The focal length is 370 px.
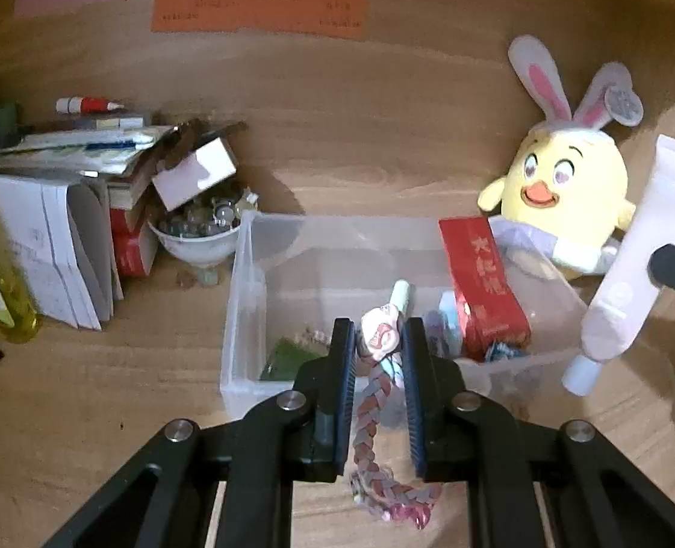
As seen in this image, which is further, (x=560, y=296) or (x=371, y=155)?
(x=371, y=155)

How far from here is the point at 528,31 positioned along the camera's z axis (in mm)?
310

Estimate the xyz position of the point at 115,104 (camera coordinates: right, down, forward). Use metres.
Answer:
(-0.219, -0.154, 0.282)

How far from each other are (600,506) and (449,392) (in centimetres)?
4.6

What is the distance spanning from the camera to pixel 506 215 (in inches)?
15.04

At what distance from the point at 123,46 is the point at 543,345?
19.02 inches

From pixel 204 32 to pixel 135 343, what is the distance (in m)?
0.280

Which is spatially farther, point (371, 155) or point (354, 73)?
point (371, 155)

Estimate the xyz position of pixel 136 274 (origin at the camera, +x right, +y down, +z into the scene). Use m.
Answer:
(-0.185, 0.004, 0.304)

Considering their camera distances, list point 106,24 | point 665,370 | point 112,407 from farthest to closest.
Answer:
point 665,370
point 106,24
point 112,407

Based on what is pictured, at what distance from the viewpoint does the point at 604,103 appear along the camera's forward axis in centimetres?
30.1

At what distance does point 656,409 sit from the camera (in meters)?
0.237

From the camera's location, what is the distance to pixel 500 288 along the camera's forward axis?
0.299 meters

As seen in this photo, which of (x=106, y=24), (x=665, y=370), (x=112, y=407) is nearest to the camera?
(x=112, y=407)

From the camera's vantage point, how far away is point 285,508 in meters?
0.058

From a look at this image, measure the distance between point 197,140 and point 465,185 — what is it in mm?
321

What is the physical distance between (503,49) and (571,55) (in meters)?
0.106

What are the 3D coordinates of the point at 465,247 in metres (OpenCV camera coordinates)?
(0.110, -0.022, 0.306)

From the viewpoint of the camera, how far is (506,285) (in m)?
0.302

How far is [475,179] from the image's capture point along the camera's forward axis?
43.4 centimetres

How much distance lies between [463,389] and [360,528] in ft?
0.517

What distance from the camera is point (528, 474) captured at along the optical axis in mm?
55

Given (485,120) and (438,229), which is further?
(485,120)
